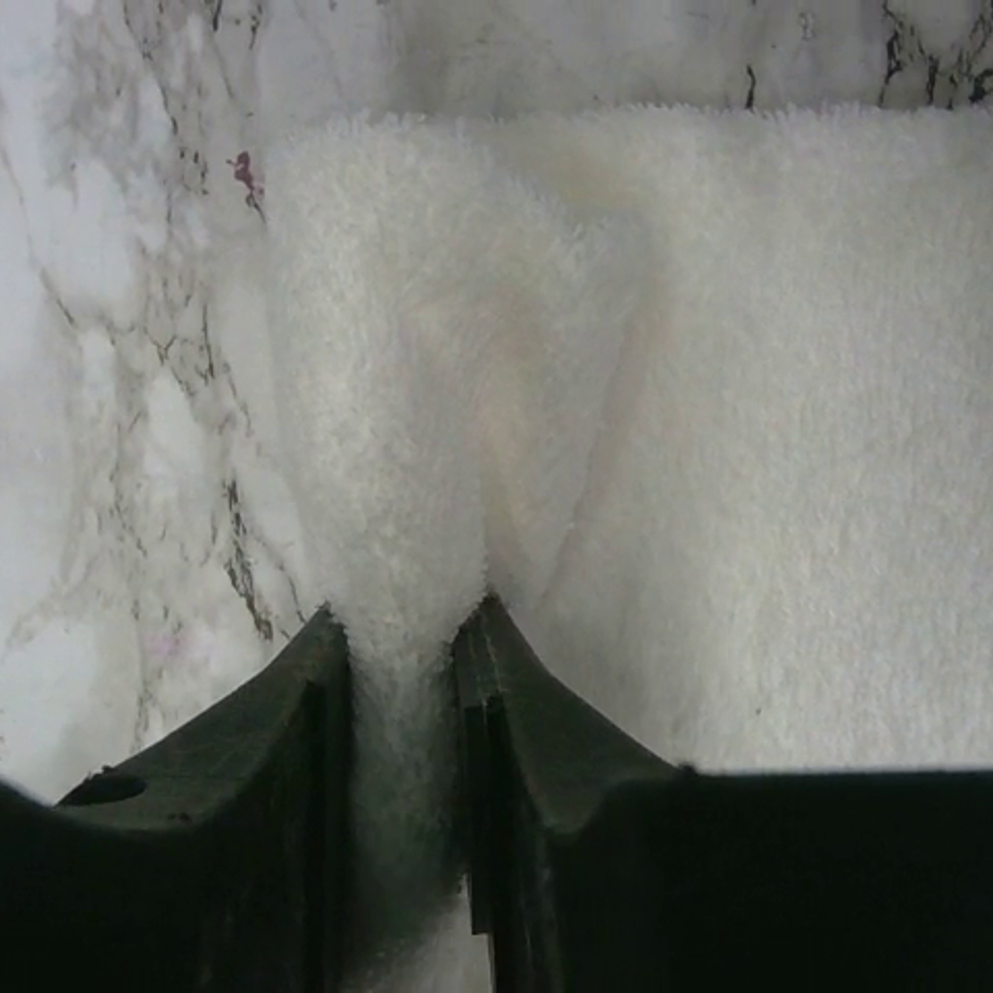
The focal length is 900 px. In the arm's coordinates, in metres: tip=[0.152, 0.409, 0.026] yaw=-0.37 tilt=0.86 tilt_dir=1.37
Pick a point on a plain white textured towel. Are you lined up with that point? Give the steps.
Plain white textured towel: pixel (822, 387)
Going straight down, the gripper lands at: (412, 613)
Gap right in the picture ≈ 0.066 m
Gap up in the picture ≈ 0.036 m
Picture right, in the arm's axes = (cos(yaw), sin(yaw)) = (cos(-0.37), sin(-0.37)) = (0.932, -0.362)
Picture up, in the arm's axes = (-sin(yaw), cos(yaw)) = (0.362, 0.932)
Move = gap right * picture right + gap up * picture up = 0.066 * (0.932, -0.362) + 0.036 * (0.362, 0.932) = (0.075, 0.010) m
Target = tip + move = (0.152, 0.409) + (0.075, 0.010) = (0.227, 0.419) m
Distance to move = sqrt(0.075^2 + 0.010^2) = 0.076 m
Lined up (within 0.02 m)? 0.076 >= 0.02, so no
